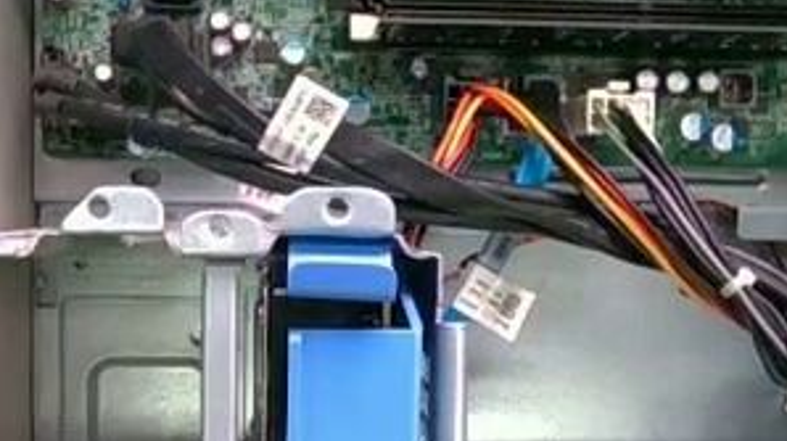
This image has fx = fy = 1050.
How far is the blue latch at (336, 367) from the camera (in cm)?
16.0
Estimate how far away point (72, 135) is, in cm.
29.6
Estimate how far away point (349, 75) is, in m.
0.30
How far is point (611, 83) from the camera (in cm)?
29.2
